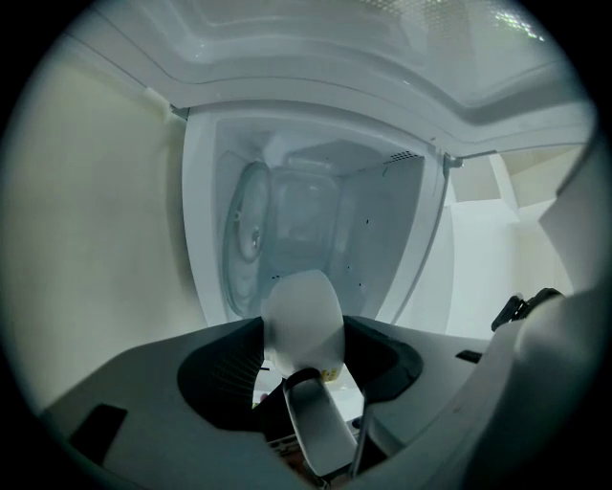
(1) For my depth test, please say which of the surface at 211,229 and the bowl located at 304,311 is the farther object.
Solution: the surface at 211,229
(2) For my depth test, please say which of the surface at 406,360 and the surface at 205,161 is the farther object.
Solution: the surface at 205,161
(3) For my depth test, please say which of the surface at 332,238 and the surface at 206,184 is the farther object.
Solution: the surface at 332,238
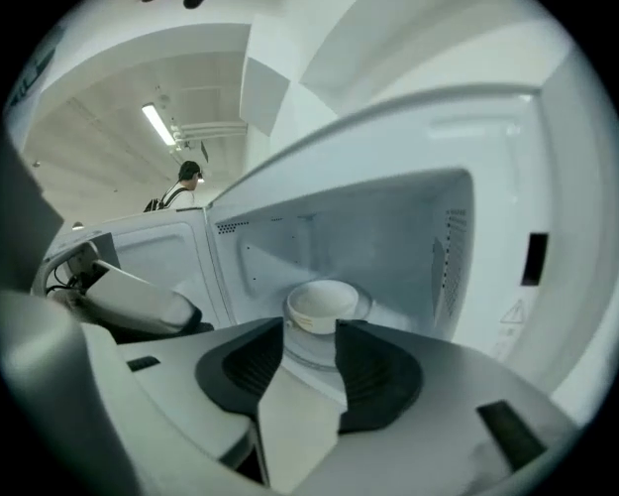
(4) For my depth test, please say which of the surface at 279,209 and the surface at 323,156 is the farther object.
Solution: the surface at 279,209
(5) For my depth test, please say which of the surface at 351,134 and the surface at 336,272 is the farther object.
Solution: the surface at 336,272
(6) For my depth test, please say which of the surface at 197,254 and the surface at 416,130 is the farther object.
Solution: the surface at 197,254
